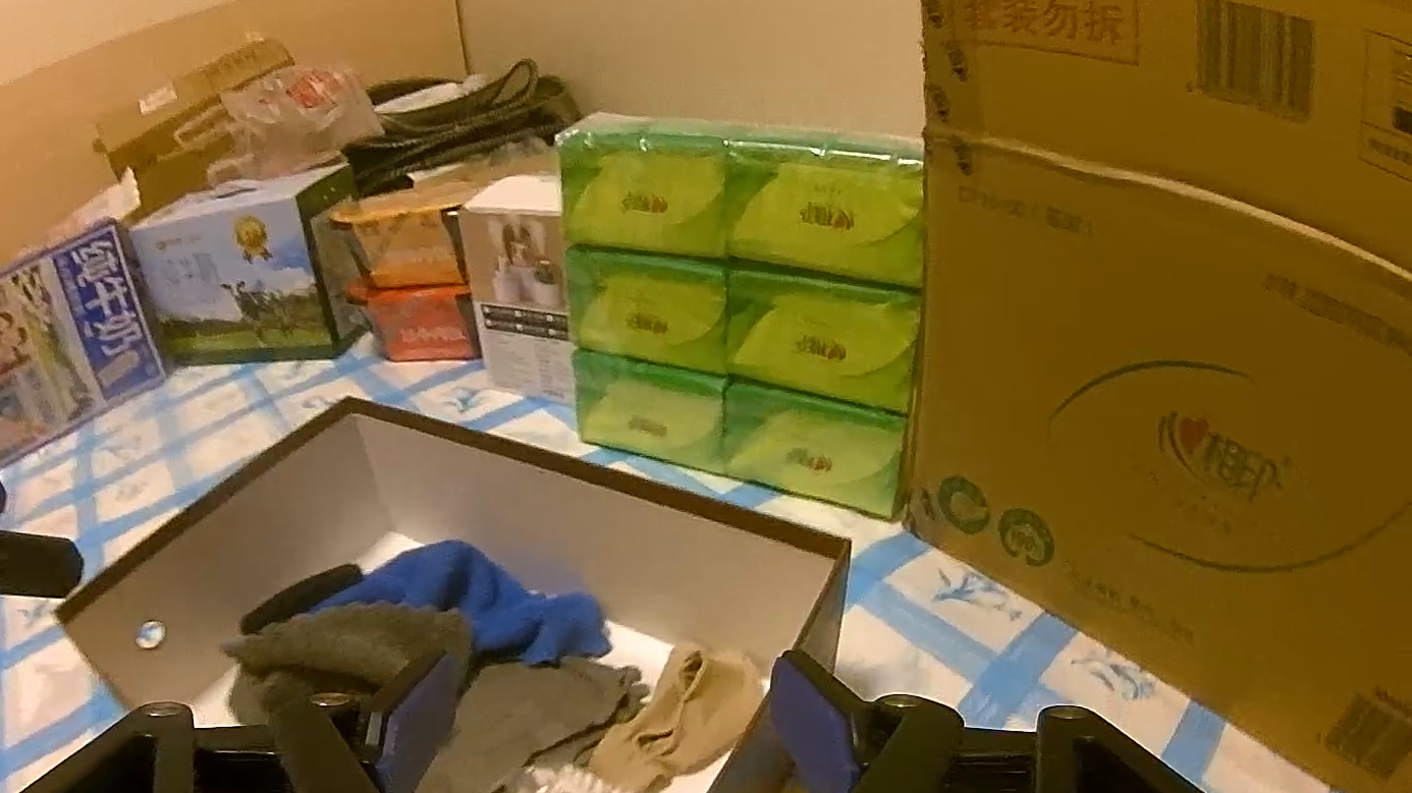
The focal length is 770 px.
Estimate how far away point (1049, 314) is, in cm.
33.4
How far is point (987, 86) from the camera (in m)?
0.302
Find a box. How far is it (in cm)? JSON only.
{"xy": [52, 340], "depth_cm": 72.0}
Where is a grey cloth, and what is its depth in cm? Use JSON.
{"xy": [516, 713], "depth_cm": 38.2}
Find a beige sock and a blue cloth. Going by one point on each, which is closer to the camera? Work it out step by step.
Beige sock: at (708, 694), depth ≈ 37.6 cm
Blue cloth: at (448, 575), depth ≈ 42.2 cm
Compare the depths: 37.6 < 42.2
Answer: beige sock
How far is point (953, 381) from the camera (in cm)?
41.1
